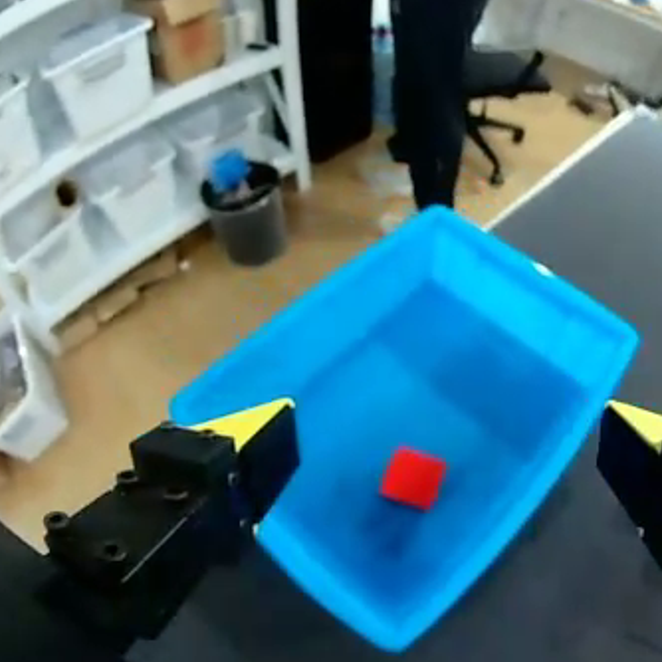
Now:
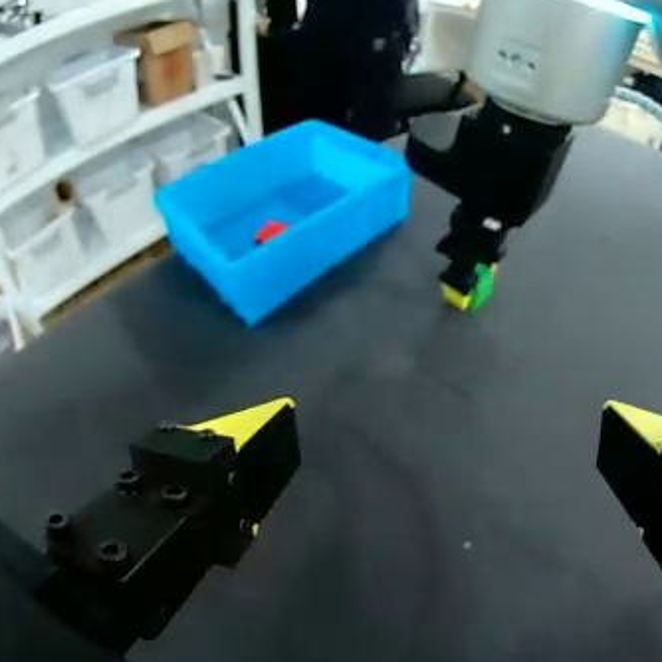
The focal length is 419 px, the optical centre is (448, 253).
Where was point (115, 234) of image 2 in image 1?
[133, 233]
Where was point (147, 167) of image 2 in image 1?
[167, 157]
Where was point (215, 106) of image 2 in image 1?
[246, 82]
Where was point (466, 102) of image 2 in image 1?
[540, 86]
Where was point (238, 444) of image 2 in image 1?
on the gripper
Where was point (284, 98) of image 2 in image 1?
[328, 71]
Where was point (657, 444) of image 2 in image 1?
on the gripper
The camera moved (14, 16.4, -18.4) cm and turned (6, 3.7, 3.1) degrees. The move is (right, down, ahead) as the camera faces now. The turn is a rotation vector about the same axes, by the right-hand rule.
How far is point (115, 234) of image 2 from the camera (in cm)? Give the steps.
Same point in image 1: (133, 233)
Lens distortion: too large to triangulate
Depth ≈ 111.3 cm
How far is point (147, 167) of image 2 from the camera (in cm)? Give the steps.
Same point in image 1: (167, 157)
Lens distortion: too large to triangulate
Depth ≈ 113.9 cm
